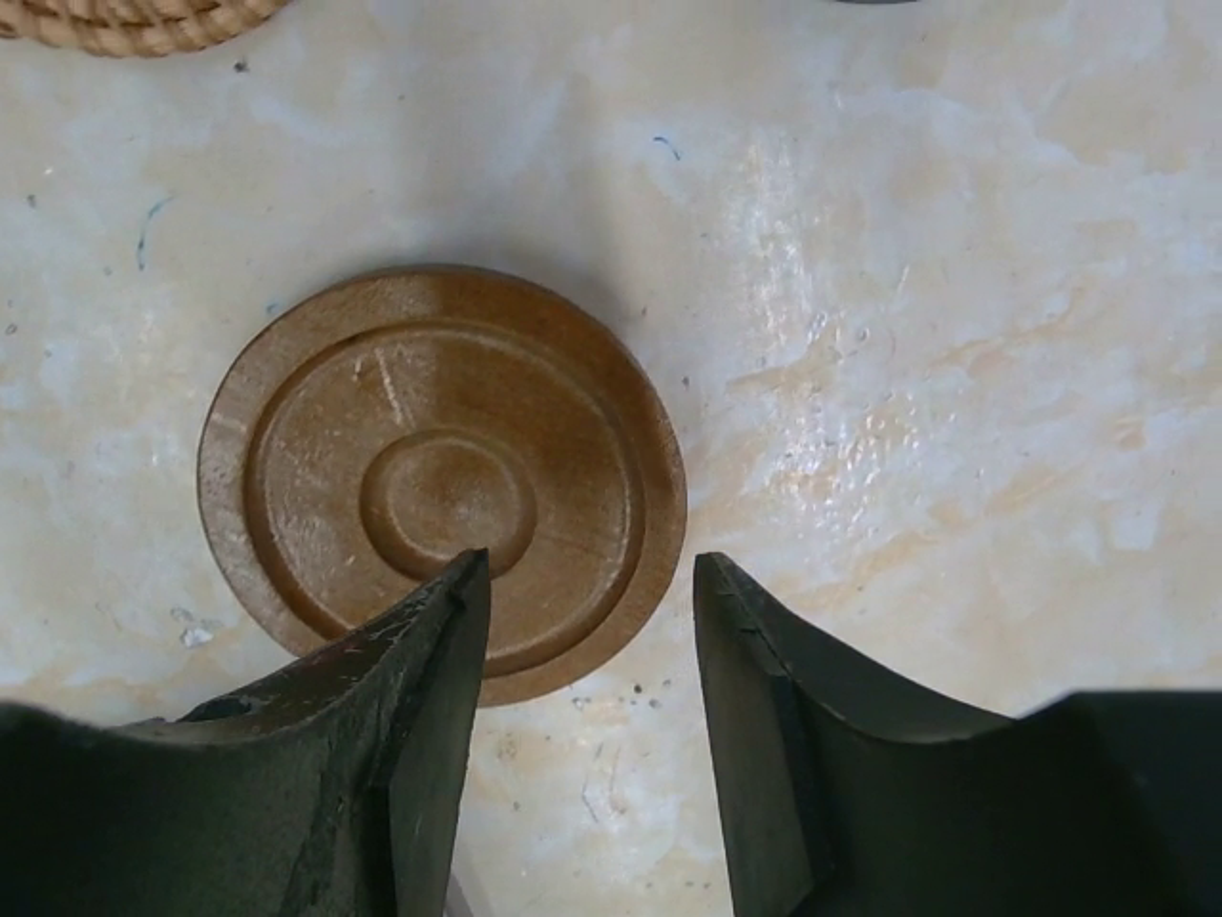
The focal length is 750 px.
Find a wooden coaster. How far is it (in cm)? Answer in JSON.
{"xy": [434, 411], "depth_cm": 16.2}
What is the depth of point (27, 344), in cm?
16.1
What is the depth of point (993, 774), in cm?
4.4
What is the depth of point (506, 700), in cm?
18.9
